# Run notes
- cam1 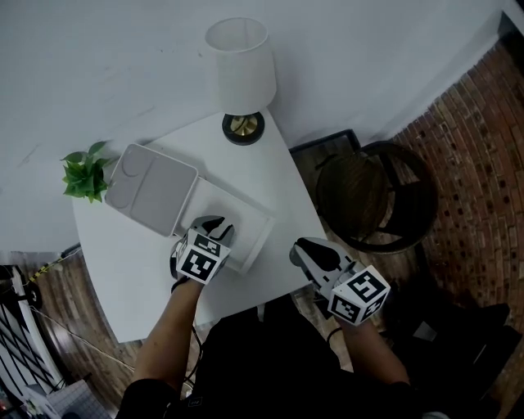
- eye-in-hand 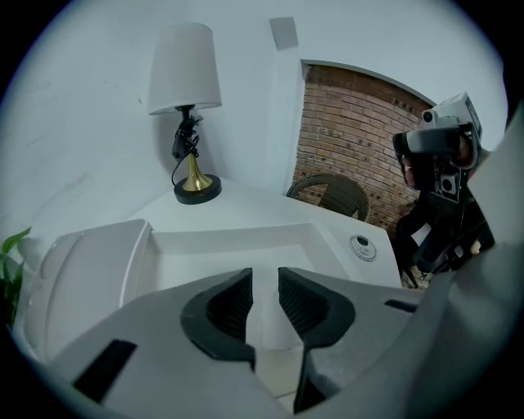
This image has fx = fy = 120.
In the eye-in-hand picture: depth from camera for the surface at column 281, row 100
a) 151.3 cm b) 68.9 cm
b
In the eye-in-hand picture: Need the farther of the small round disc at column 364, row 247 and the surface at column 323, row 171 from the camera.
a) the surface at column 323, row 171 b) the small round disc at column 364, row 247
a
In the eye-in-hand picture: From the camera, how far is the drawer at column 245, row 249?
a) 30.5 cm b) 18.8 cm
b
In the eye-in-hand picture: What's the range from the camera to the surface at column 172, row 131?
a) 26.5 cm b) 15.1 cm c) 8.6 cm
a
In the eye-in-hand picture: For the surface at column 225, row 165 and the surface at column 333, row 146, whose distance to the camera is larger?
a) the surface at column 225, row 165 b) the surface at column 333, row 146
b
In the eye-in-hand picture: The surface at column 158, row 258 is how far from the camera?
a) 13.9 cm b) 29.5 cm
a
